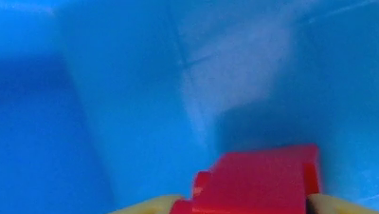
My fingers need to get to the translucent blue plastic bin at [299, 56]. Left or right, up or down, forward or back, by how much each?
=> Roughly 15 millimeters to the right, 28 millimeters up and 33 millimeters forward.
